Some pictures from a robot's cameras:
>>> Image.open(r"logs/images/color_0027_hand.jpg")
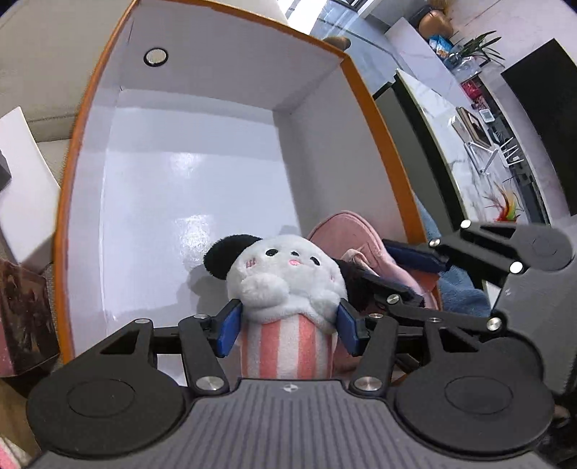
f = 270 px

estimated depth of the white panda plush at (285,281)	136 millimeters
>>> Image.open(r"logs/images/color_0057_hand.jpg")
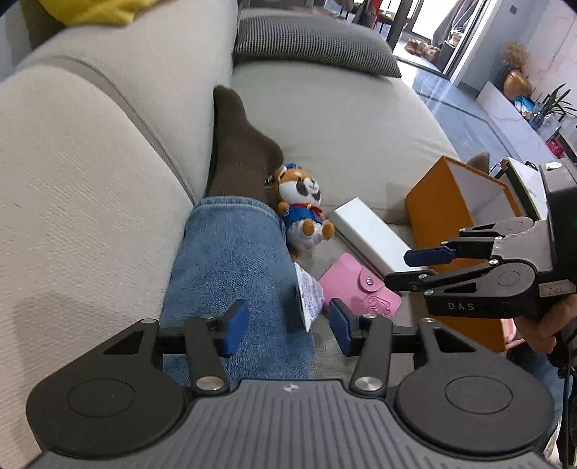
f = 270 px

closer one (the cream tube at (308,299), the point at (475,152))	the cream tube at (308,299)
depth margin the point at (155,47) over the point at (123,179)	45 millimeters
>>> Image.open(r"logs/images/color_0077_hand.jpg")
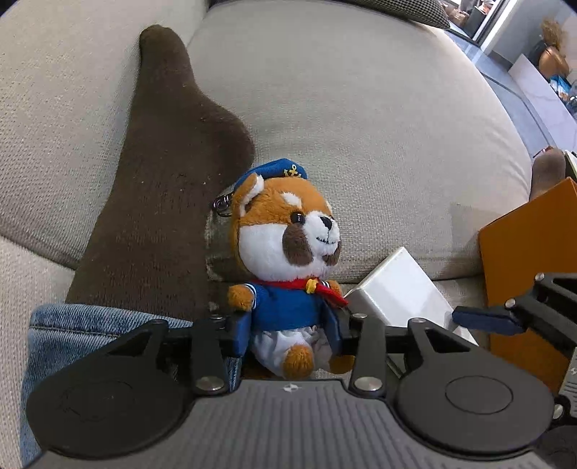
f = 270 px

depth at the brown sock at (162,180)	154 millimeters
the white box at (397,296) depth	162 millimeters
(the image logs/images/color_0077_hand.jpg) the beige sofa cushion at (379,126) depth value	244 millimeters
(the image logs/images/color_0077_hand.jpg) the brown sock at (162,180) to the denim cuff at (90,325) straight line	100 millimeters
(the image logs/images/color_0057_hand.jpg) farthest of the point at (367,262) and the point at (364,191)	the point at (364,191)
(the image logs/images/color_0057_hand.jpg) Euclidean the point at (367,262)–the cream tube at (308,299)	149 millimeters
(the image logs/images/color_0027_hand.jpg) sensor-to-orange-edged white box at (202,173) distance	219 millimeters
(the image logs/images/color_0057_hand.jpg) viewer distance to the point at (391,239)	360 millimeters
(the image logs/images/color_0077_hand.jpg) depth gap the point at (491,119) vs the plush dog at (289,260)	196 millimeters
